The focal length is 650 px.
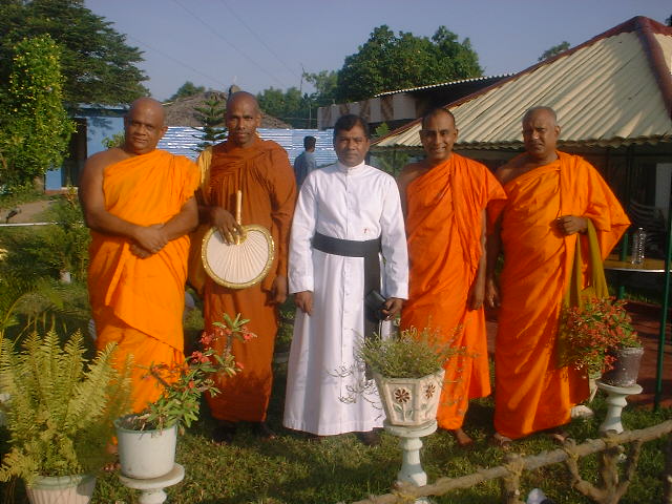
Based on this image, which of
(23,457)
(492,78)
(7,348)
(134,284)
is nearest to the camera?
(23,457)

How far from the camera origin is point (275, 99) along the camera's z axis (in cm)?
7519

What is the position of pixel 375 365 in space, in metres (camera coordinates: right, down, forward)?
(0.18, 0.52, 2.97)

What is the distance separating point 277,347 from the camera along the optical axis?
641 centimetres

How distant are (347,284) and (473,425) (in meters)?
1.45

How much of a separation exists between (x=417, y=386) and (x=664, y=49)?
311 inches

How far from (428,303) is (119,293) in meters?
1.89

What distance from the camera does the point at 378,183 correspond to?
4.05 meters

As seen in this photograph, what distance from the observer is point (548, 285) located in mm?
4152

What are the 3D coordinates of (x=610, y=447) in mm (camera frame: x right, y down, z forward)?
(1243, 887, 2924)

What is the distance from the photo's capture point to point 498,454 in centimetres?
411

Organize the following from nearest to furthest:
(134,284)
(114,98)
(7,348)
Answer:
(7,348) → (134,284) → (114,98)

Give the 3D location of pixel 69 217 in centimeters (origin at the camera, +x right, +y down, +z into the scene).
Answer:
(-405, -52, 983)

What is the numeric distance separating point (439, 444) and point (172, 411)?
2.15 m

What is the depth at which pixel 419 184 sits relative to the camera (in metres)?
4.25

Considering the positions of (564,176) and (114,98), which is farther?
(114,98)

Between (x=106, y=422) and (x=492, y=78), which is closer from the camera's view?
(x=106, y=422)

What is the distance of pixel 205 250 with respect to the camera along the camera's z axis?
4062 mm

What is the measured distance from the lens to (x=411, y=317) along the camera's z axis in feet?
13.8

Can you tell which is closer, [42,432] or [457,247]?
[42,432]

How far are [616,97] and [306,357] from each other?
19.8 feet

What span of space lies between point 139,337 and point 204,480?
0.91m

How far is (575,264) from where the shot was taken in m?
4.20
